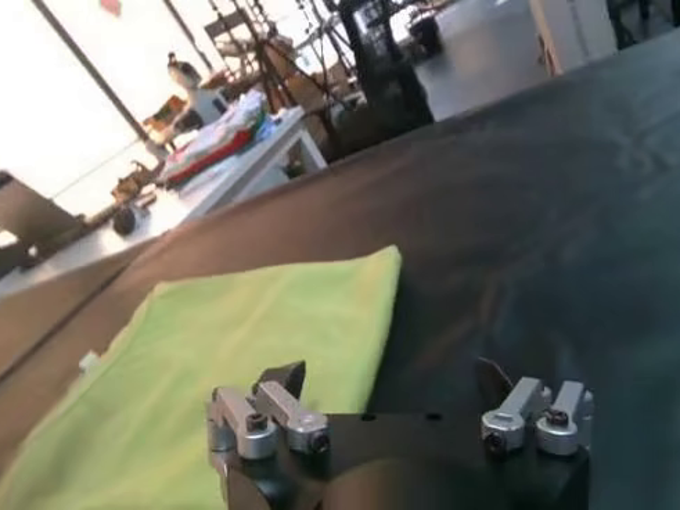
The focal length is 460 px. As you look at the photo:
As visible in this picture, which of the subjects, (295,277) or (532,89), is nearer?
(295,277)

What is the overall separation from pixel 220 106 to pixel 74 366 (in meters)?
2.707

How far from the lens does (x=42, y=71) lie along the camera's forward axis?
3.694 m

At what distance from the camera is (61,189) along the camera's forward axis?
12.028ft

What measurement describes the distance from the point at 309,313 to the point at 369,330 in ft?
0.223

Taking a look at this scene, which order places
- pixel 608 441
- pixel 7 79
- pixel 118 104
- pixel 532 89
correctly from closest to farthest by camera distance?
pixel 608 441, pixel 532 89, pixel 7 79, pixel 118 104

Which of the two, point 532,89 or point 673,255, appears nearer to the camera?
point 673,255

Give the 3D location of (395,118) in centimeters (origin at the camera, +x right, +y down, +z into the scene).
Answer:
(23.5, -56.9, 190.4)

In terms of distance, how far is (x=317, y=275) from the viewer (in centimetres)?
37.5

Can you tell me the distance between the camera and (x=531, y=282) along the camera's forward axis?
25.2 centimetres

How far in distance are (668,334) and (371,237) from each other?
0.817ft

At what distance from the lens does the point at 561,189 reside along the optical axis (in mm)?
304

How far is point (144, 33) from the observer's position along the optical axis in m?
4.481

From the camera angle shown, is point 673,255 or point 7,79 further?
point 7,79

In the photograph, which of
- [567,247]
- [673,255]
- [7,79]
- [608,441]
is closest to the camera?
[608,441]

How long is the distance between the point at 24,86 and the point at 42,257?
9.304ft

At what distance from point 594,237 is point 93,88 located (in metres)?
4.553

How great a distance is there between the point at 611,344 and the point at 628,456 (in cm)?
5.3

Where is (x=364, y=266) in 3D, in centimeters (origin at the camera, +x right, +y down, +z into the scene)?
(2.0, 0.9, 34.7)

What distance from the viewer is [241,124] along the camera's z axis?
43.11 inches

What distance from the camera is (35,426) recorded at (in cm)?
47.7

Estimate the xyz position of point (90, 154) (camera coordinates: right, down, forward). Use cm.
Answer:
(-204.5, -82.5, 388.7)

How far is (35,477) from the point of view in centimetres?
33.0
